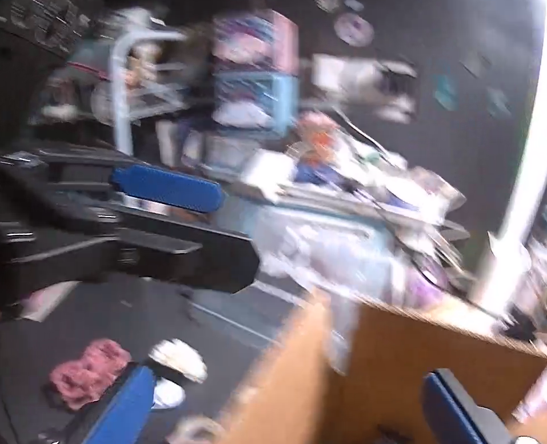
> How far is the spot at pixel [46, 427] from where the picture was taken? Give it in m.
0.271
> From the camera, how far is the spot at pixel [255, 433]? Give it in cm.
14.4
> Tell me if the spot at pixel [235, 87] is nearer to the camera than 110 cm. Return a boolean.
True
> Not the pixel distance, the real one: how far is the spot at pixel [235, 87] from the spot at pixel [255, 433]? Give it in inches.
17.1
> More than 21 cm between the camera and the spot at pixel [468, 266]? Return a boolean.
True
